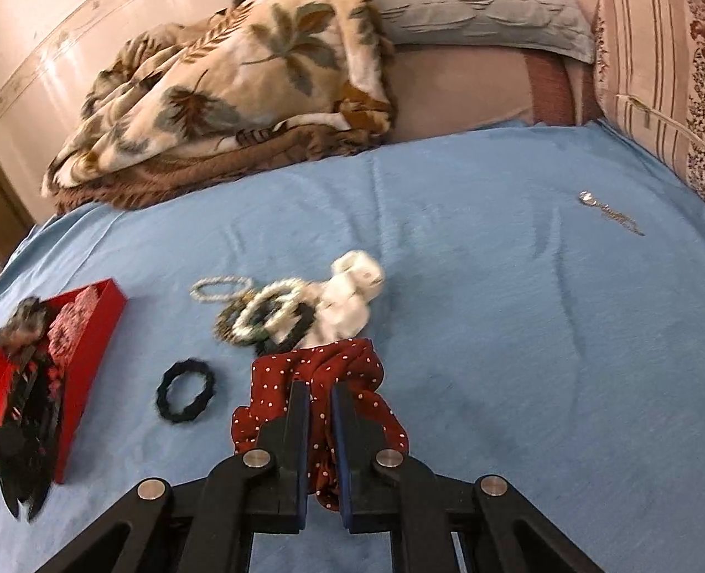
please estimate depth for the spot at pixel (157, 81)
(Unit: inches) 18.6 inches
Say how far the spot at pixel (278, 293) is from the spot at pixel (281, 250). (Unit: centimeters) 7.3 centimeters
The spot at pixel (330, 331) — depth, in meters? 0.222 meters
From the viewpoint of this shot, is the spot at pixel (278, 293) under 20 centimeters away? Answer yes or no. no
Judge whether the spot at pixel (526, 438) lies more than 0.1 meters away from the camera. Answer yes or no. yes
